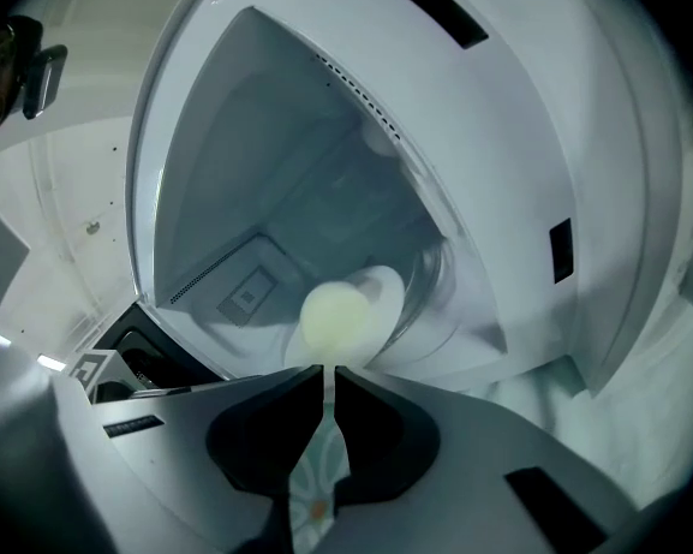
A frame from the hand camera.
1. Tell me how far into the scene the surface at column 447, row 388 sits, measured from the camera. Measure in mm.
About 104 mm
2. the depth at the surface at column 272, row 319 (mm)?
About 304 mm
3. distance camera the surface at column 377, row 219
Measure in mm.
About 312 mm
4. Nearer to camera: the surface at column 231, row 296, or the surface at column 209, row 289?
The surface at column 209, row 289
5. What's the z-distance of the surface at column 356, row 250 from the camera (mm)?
About 344 mm
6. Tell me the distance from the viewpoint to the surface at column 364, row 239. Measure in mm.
About 334 mm
